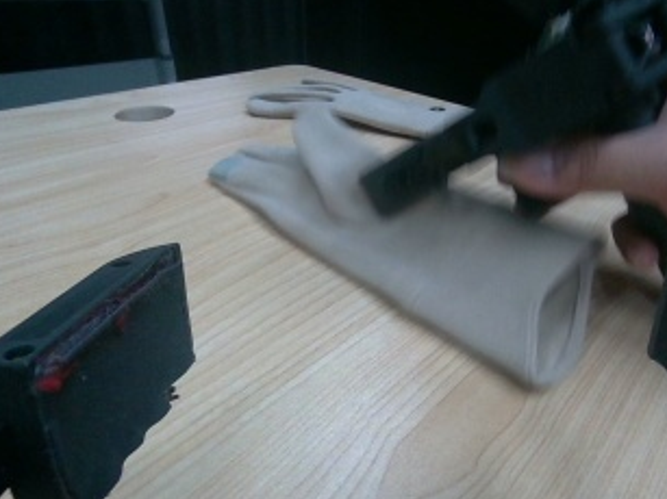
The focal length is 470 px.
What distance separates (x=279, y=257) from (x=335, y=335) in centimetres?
6.4

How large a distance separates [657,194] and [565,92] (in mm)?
48

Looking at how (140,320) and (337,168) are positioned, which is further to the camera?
(337,168)

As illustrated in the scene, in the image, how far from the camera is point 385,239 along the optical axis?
230mm

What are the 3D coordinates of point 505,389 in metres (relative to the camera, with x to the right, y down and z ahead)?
(0.062, 0.051, 0.166)

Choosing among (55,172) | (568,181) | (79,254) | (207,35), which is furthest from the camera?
(207,35)

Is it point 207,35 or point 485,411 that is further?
point 207,35

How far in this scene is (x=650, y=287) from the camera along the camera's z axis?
21.5cm

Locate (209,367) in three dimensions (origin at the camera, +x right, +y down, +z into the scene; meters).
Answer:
(-0.045, 0.044, 0.178)

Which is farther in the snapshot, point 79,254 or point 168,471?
point 79,254

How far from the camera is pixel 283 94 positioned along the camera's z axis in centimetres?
44.1

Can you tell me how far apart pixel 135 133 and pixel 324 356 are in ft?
0.969

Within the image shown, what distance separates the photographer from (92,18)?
1410mm

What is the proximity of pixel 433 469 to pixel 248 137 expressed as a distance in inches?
12.10

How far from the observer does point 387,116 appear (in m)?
0.396

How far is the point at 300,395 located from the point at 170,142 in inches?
10.88

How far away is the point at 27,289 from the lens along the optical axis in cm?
21.9

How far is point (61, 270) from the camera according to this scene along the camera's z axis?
23.1 cm

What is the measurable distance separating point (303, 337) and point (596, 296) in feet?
0.450

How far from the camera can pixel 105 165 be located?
33.6cm

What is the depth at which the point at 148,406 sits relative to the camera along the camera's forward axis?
8.2cm

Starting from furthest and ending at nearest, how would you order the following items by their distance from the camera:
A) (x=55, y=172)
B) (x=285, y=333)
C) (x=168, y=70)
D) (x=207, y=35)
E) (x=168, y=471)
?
(x=168, y=70)
(x=207, y=35)
(x=55, y=172)
(x=285, y=333)
(x=168, y=471)

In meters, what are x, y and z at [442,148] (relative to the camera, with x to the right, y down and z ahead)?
(0.043, -0.040, 0.184)
